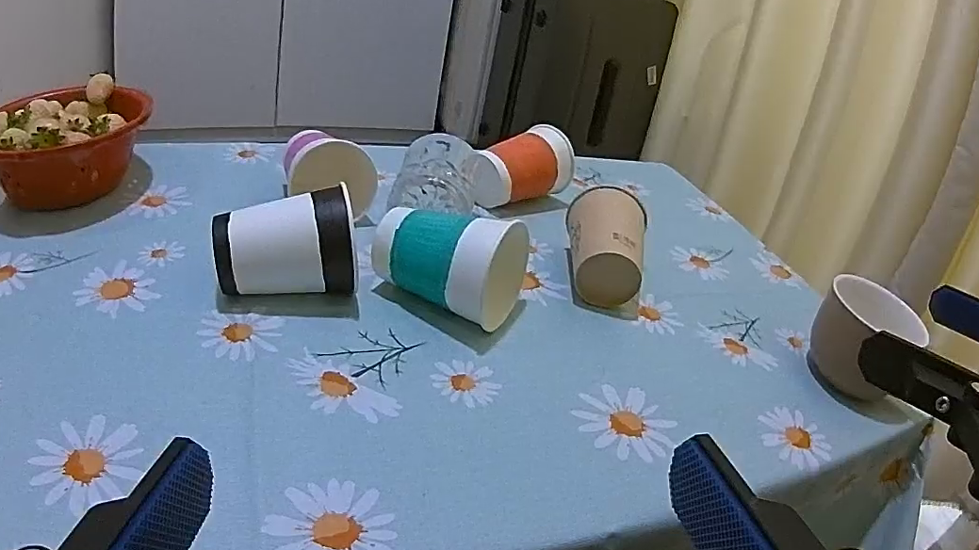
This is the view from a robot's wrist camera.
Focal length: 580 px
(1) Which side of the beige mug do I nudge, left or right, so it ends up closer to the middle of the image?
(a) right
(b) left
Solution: (a)
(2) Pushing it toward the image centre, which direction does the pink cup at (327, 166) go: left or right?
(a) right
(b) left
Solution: (a)
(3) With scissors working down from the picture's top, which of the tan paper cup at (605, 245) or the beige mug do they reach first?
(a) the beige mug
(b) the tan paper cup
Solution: (b)
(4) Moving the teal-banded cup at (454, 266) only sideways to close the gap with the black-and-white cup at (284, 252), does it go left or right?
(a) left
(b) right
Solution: (a)
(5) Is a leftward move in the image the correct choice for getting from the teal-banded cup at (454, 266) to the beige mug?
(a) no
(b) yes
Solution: (a)
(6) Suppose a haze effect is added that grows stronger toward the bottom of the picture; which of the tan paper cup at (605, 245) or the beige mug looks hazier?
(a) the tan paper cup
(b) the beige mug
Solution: (b)
